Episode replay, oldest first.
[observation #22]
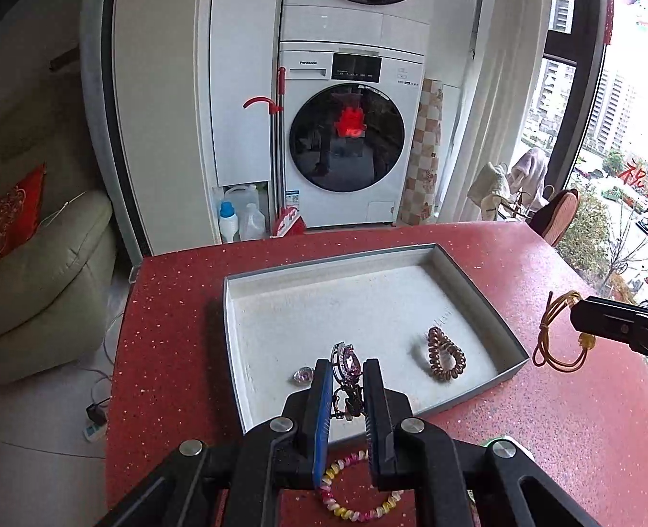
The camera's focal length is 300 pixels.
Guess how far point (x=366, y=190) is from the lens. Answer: 135.7 cm or so.
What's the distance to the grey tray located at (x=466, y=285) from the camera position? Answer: Depth: 34.9 cm.
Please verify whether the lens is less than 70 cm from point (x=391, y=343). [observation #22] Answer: yes
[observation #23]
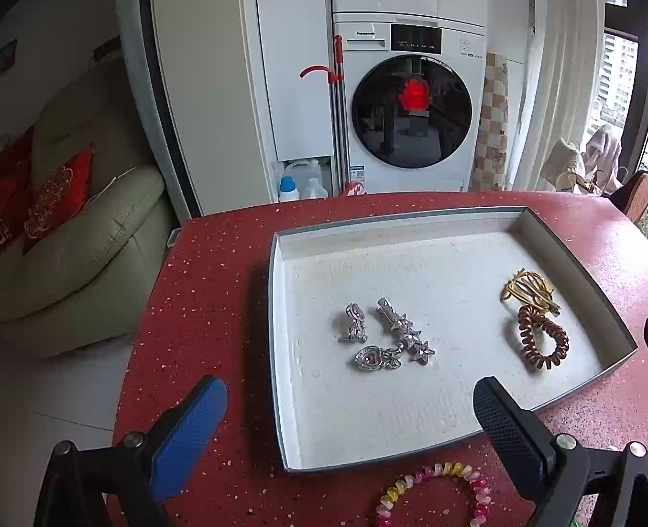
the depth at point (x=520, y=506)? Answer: Maybe 10.7 cm.
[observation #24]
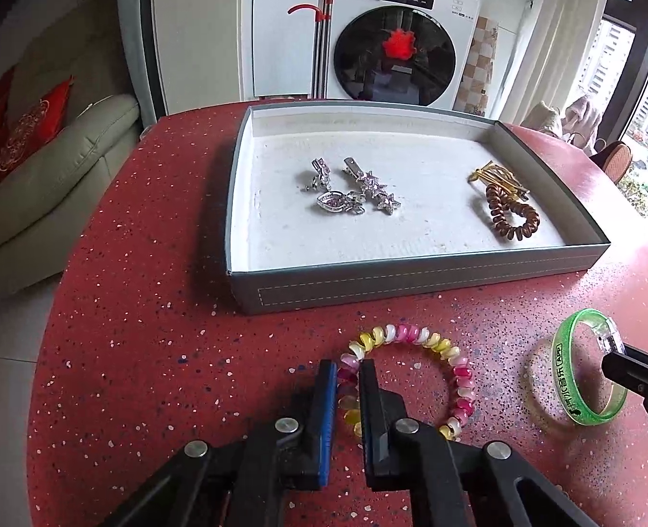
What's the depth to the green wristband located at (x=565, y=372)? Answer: That's 11.1 cm.
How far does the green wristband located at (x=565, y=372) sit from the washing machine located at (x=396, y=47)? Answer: Estimated: 122.0 cm.
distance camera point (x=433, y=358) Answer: 14.1 cm from the camera.
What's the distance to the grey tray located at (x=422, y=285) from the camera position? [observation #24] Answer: Approximately 15.6 cm.
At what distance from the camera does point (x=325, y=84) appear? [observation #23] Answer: Estimated at 98.6 cm.
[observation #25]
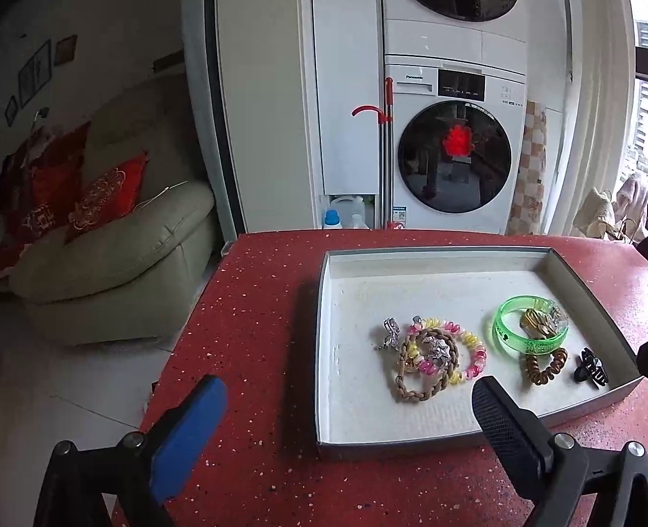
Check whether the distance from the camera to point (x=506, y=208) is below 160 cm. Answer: yes
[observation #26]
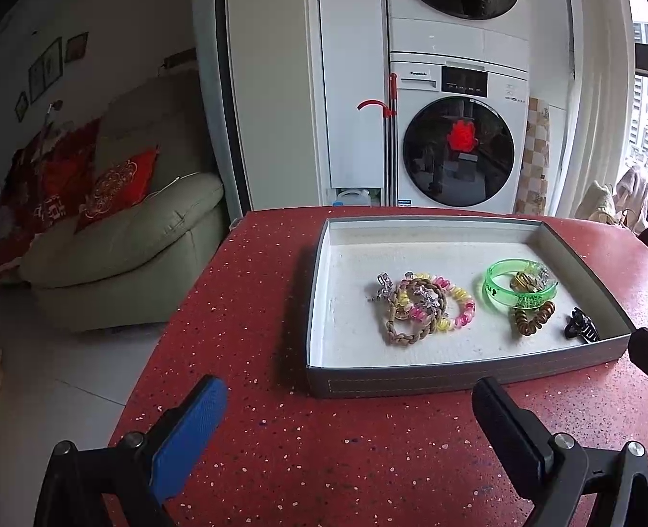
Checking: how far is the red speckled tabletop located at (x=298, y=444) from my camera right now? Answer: I'd say 16.5 cm.
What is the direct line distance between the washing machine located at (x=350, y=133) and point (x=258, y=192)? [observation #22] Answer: About 47.6 cm apart.
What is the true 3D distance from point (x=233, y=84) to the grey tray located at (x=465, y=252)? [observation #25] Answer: 84.2 cm
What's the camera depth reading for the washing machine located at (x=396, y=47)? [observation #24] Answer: About 90.6 cm.
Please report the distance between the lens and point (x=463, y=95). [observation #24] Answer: Roughly 110.8 cm from the viewpoint.
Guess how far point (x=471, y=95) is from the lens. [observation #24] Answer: 109.9 cm or so.
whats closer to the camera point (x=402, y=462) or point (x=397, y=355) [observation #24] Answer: point (x=402, y=462)
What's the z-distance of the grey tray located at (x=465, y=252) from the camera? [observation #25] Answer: Somewhere near 31.1 cm.
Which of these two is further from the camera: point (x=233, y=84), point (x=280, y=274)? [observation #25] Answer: Point (x=233, y=84), it's more distant.
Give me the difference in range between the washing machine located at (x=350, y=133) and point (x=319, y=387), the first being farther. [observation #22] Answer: Looks like 106.2 cm.
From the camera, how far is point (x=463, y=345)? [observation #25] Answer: Depth: 23.3 cm.
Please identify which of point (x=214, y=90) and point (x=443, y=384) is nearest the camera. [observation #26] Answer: I'd say point (x=443, y=384).
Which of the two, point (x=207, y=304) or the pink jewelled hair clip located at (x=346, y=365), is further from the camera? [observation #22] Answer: Point (x=207, y=304), I'd say.
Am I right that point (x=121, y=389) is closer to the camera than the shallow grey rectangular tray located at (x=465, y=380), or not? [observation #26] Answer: no
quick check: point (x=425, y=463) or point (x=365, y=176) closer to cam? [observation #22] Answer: point (x=425, y=463)
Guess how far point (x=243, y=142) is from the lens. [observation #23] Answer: Approximately 82.7 cm.
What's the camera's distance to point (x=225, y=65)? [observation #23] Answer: Depth: 65.7 cm.
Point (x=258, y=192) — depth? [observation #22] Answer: The camera is 128.5 cm from point (x=258, y=192).
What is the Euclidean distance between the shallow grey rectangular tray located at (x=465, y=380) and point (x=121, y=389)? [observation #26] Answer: My estimate is 112.8 cm.
